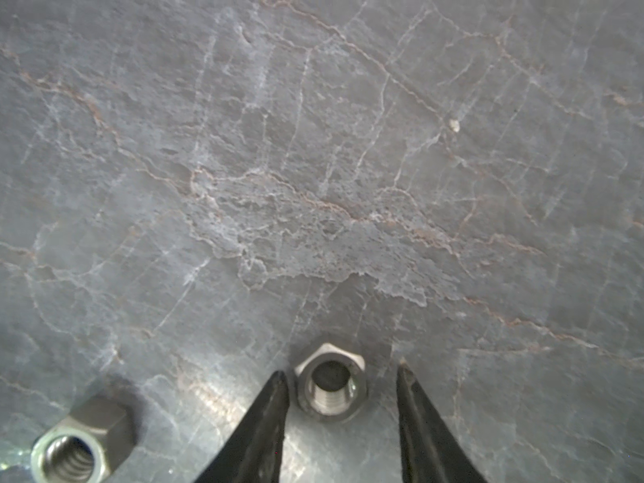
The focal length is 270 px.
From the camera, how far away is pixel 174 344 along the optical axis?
0.103 m

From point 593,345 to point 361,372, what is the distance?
0.295 feet

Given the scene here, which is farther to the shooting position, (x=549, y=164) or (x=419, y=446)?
(x=549, y=164)

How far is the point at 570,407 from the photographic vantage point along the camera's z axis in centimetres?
10.1

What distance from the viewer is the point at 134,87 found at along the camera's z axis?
0.330 ft

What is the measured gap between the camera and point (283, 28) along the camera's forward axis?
99 mm

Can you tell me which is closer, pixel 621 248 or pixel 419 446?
pixel 419 446

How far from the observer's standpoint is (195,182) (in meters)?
0.101

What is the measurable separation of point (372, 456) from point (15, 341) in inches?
5.32

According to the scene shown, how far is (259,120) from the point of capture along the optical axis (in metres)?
0.100

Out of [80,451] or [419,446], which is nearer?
[419,446]

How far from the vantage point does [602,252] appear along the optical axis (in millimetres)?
100

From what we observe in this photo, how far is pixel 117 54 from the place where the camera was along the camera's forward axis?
0.100 meters

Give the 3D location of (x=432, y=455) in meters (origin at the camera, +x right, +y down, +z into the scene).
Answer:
(0.025, 0.045, 0.062)

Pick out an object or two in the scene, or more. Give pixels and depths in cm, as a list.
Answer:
- tabletop [319, 168]: 10.0 cm
- silver hex nut [331, 389]: 10.2 cm

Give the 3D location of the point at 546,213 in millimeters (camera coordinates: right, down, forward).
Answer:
(86, -10, 100)

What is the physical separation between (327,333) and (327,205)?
0.044 meters

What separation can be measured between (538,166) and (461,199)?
32 mm
